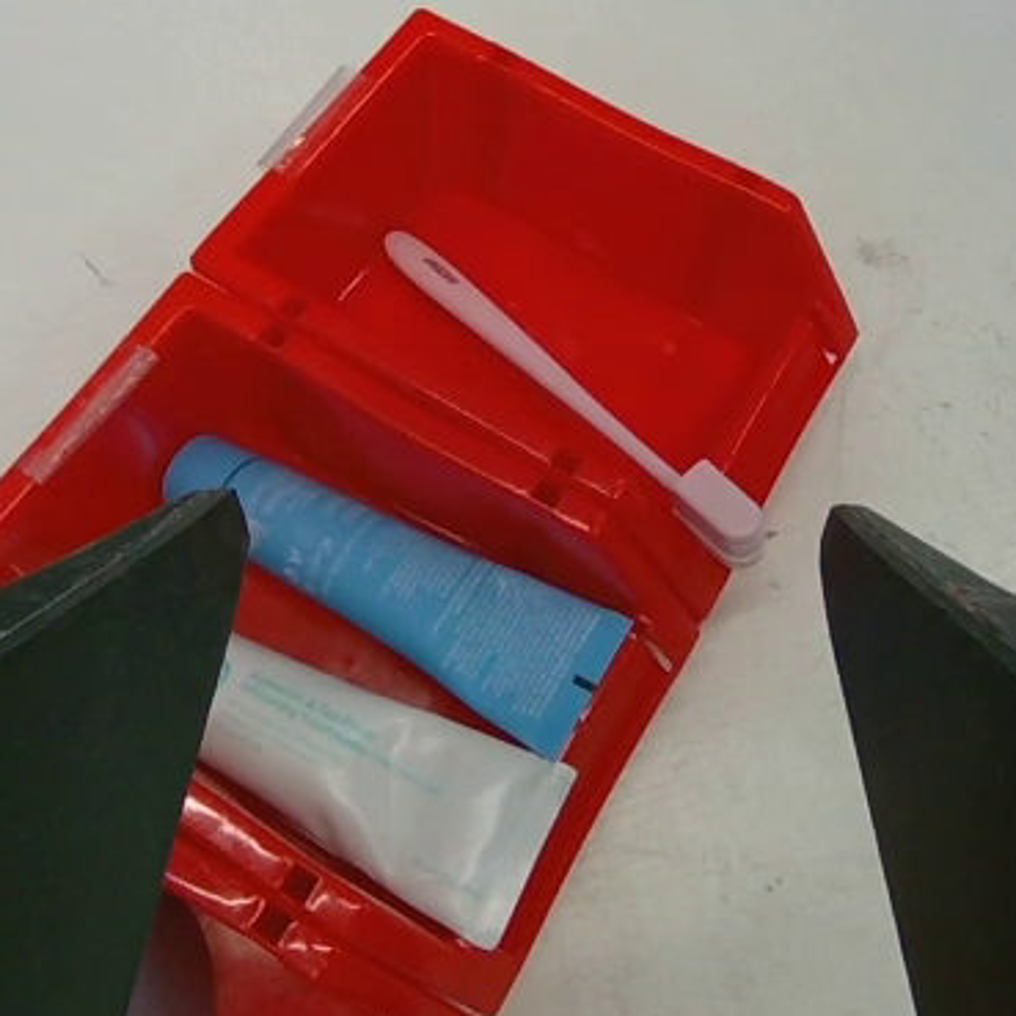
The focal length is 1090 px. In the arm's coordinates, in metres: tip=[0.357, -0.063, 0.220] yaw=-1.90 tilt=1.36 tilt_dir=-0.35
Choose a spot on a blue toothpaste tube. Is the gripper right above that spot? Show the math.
Blue toothpaste tube: at (519, 648)
Going straight down, the gripper lands at: (499, 733)
Gap right in the picture ≈ 0.005 m
Gap up in the picture ≈ 0.023 m
Picture right, in the arm's axes = (cos(yaw), sin(yaw)) = (cos(-1.90), sin(-1.90)) = (-0.323, -0.946)
Picture up, in the arm's axes = (-sin(yaw), cos(yaw)) = (0.946, -0.323)
Move = gap right × picture right + gap up × picture up = 0.005 × (-0.323, -0.946) + 0.023 × (0.946, -0.323) = (0.020, -0.012) m
New position = tip + move = (0.357, -0.063) + (0.020, -0.012) = (0.377, -0.075) m
Distance to move = √(0.020² + (-0.012)²) = 0.023 m
Lined up (within 0.02 m)? 0.023 ≥ 0.02, so no
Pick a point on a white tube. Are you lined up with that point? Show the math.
White tube: at (419, 799)
Going straight down, the gripper lands at: (499, 733)
Gap right in the picture ≈ -0.019 m
Gap up in the picture ≈ -0.018 m
Picture right, in the arm's axes = (cos(yaw), sin(yaw)) = (cos(-1.90), sin(-1.90)) = (-0.323, -0.946)
Picture up, in the arm's axes = (-sin(yaw), cos(yaw)) = (0.946, -0.323)
Move = gap right × picture right + gap up × picture up = -0.019 × (-0.323, -0.946) + (-0.018) × (0.946, -0.323) = (-0.011, 0.024) m
New position = tip + move = (0.357, -0.063) + (-0.011, 0.024) = (0.346, -0.039) m
Distance to move = √((-0.011)² + 0.024²) = 0.026 m
Lined up (within 0.02 m)? 0.026 ≥ 0.02, so no
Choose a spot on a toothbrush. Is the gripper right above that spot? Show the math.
Toothbrush: at (714, 505)
Going straight down, the gripper lands at: (499, 733)
Gap right in the picture ≈ 0.056 m
Gap up in the picture ≈ 0.057 m
Picture right, in the arm's axes = (cos(yaw), sin(yaw)) = (cos(-1.90), sin(-1.90)) = (-0.323, -0.946)
Picture up, in the arm's axes = (-sin(yaw), cos(yaw)) = (0.946, -0.323)
Move = gap right × picture right + gap up × picture up = 0.056 × (-0.323, -0.946) + 0.057 × (0.946, -0.323) = (0.036, -0.071) m
New position = tip + move = (0.357, -0.063) + (0.036, -0.071) = (0.393, -0.134) m
Distance to move = √(0.036² + (-0.071)²) = 0.080 m
Lined up (within 0.02 m)? 0.080 ≥ 0.02, so no
